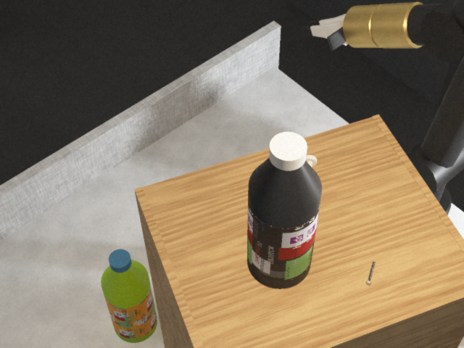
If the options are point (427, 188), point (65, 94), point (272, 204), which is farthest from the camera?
point (65, 94)

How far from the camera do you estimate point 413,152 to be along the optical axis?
3.797ft

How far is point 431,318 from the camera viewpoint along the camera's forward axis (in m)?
0.719

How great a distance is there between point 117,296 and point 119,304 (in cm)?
1.6

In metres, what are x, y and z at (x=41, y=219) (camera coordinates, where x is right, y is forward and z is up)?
(-0.331, 1.279, -0.079)

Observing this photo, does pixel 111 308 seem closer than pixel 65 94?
Yes

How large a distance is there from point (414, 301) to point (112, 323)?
0.565 meters

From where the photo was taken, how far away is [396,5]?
1.082 metres

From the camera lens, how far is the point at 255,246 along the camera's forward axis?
673mm

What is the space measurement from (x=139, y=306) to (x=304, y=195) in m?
0.513

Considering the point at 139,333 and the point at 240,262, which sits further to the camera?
the point at 139,333

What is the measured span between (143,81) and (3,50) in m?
0.590

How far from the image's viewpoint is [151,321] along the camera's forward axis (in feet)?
3.670

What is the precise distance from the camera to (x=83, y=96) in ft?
8.967

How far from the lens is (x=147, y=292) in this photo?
105.4cm

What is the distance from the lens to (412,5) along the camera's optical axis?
1.062 metres

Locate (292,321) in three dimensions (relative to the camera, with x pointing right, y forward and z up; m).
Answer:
(0.057, 0.692, -0.139)
